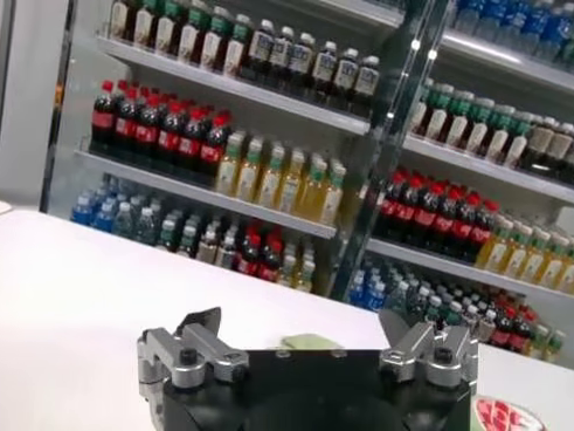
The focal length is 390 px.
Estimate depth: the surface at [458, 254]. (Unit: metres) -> 1.394 m
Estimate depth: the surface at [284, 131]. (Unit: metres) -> 1.549 m
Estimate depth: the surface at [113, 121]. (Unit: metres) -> 1.244 m
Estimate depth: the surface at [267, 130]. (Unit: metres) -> 1.545 m
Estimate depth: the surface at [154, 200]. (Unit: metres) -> 1.431 m
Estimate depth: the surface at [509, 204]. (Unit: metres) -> 1.700 m
